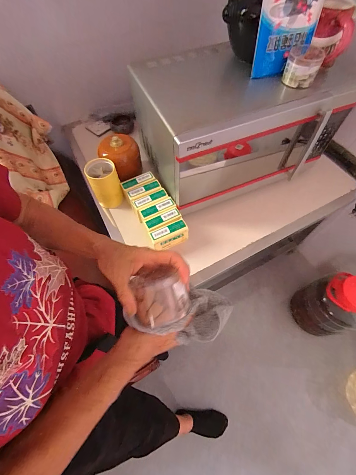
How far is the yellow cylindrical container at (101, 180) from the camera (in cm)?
69.3
